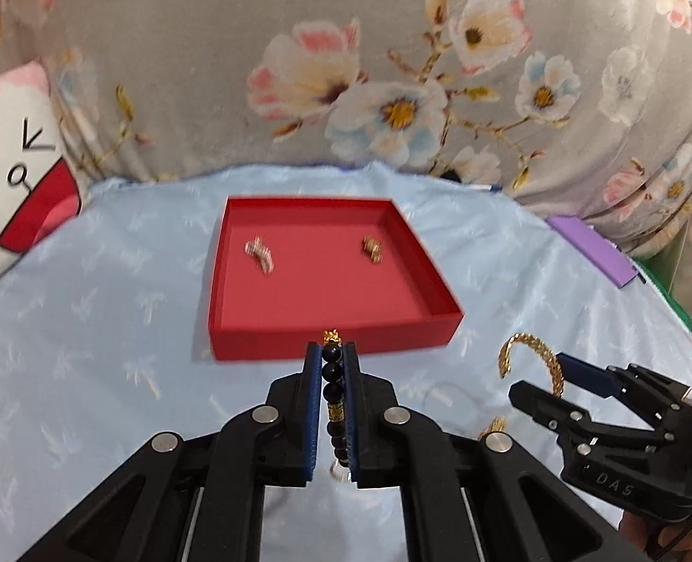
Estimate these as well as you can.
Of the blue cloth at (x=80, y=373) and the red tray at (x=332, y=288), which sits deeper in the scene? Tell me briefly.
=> The red tray, I'd say.
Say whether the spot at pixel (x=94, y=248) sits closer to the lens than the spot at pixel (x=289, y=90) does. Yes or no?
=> Yes
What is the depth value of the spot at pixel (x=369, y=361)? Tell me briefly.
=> Looks like 0.313 m.
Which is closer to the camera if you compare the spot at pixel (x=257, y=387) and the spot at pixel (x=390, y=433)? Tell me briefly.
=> The spot at pixel (x=390, y=433), by the look of it.
